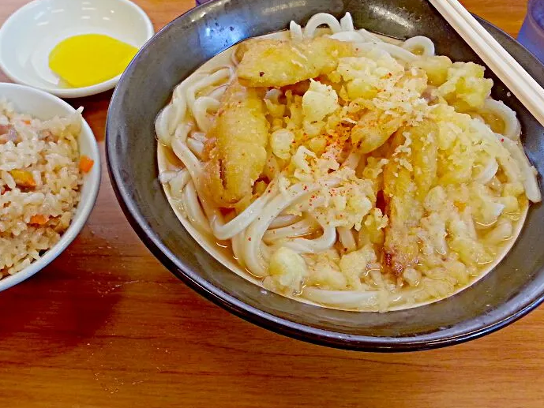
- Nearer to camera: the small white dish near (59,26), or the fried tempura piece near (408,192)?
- The fried tempura piece, I think.
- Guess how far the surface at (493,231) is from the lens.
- The camera is 29.6 cm from the surface at (493,231).
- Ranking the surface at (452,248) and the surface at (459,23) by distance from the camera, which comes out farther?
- The surface at (459,23), it's more distant.
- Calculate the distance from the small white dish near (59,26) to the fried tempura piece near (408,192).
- It's about 26.3 cm.
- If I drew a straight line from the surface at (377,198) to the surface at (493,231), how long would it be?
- That's roughly 5.1 cm.
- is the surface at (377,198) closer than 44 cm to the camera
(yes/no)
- Yes
